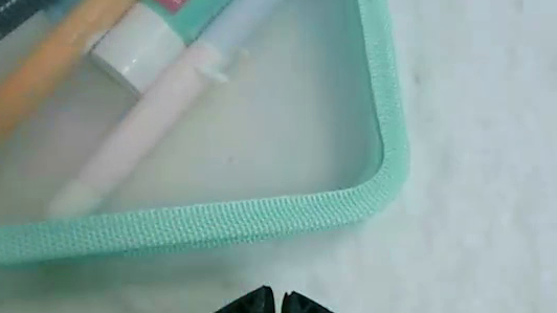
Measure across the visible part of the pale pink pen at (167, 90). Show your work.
Real span ≈ 1.4 cm
Endpoints: (156, 79), (187, 110)
Span in the image = √((187 - 156)² + (110 - 79)²) = 44 px
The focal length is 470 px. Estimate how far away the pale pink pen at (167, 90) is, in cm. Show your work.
Distance = focal length × real span / span in the image = 470 × 1.4 / 44 = 15.0 cm
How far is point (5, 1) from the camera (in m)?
0.153
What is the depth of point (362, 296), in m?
0.151
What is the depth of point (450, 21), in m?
0.166
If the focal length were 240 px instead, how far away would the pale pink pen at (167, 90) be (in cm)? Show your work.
Distance = focal length × real span / span in the image = 240 × 1.4 / 44 = 7.6 cm
